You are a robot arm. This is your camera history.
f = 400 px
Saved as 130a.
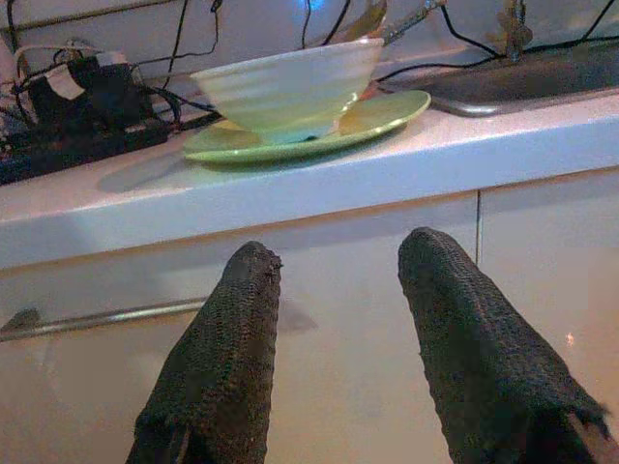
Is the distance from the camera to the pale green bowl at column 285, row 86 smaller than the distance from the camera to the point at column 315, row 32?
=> yep
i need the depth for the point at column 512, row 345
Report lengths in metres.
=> 0.061
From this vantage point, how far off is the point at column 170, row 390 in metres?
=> 0.061
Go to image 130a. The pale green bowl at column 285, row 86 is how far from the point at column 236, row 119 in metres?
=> 0.047
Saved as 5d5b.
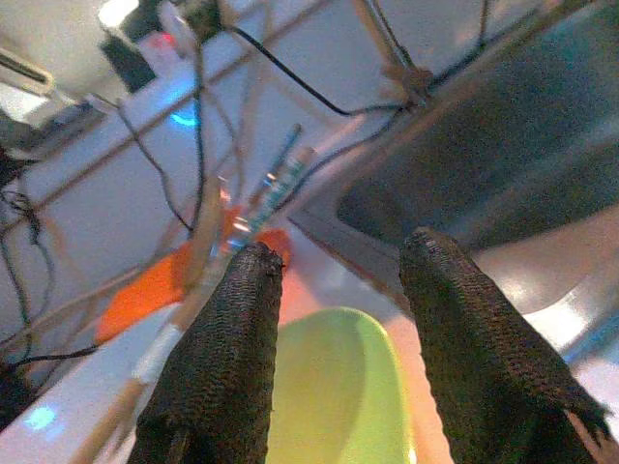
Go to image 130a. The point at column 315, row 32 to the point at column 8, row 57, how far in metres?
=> 0.491
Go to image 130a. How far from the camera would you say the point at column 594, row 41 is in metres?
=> 0.662
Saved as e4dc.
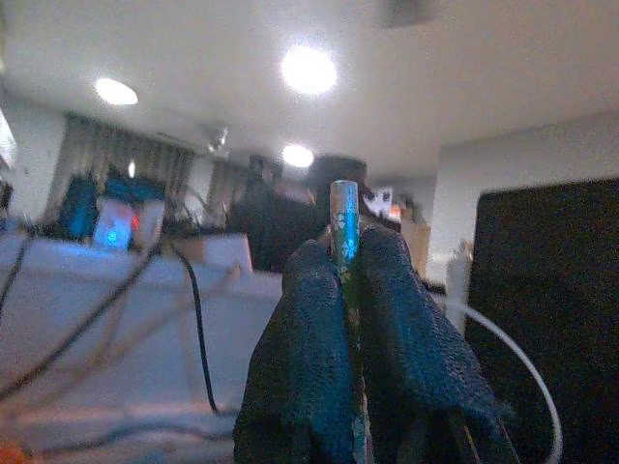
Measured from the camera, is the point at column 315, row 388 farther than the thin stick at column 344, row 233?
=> nope
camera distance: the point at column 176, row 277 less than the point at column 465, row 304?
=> yep
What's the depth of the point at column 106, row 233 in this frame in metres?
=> 0.485
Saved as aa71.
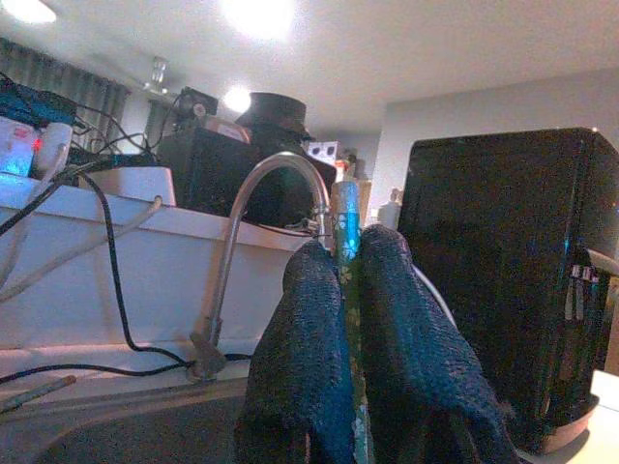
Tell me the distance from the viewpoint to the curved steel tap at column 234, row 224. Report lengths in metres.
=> 0.519
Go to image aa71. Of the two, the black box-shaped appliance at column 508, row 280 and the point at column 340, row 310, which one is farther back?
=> black box-shaped appliance at column 508, row 280
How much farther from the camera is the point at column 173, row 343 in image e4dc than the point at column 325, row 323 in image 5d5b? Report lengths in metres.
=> 0.298
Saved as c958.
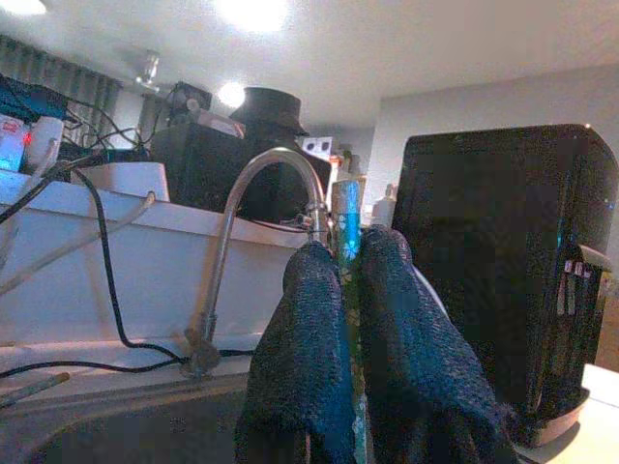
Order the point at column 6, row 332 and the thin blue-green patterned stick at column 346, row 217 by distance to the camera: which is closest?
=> thin blue-green patterned stick at column 346, row 217
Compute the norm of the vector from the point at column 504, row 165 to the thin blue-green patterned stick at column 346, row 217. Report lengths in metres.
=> 0.499
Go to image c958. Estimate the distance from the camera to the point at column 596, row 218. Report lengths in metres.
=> 0.539
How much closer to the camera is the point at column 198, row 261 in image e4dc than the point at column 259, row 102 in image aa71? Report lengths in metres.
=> 0.236
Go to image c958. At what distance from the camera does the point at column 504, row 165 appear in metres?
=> 0.518
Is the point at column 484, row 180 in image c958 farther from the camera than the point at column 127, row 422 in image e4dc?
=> yep
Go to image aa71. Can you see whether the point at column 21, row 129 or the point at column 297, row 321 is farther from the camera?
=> point at column 21, row 129
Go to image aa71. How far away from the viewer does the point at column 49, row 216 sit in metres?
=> 0.419
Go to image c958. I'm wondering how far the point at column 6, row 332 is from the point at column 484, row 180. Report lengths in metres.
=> 0.613
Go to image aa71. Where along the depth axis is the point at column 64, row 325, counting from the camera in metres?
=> 0.455
